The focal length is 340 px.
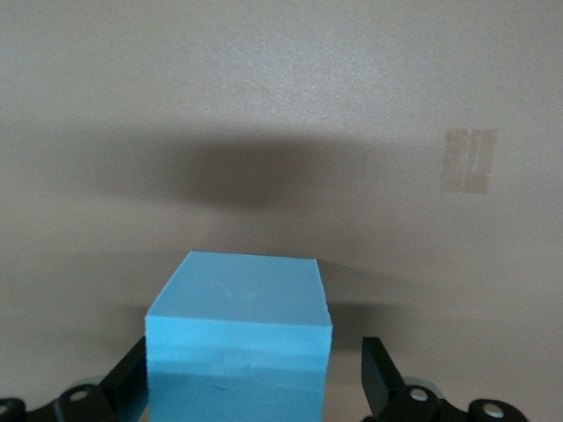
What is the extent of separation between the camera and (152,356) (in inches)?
4.37

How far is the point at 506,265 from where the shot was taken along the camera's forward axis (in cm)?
16.4

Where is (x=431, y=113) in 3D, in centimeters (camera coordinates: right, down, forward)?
(6.3, -4.3, 14.5)

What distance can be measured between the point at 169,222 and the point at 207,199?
0.070 ft

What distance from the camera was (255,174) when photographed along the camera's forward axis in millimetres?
153

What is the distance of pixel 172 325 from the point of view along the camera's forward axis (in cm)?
10.8

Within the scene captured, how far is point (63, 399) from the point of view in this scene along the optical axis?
4.00 inches

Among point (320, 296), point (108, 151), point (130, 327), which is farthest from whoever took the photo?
point (130, 327)

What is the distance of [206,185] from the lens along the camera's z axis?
0.154m

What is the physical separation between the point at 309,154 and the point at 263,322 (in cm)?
7.6

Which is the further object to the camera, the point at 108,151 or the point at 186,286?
the point at 108,151

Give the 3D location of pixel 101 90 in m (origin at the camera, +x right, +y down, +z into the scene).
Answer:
(-0.077, -0.053, 0.143)

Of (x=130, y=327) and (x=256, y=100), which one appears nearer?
(x=256, y=100)

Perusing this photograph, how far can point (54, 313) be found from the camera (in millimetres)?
171

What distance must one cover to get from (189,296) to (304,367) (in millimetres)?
47

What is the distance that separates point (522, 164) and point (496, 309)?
0.238 ft

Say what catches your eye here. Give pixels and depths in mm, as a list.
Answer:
- blue block (238, 326): 109 mm

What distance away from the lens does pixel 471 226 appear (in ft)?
0.522
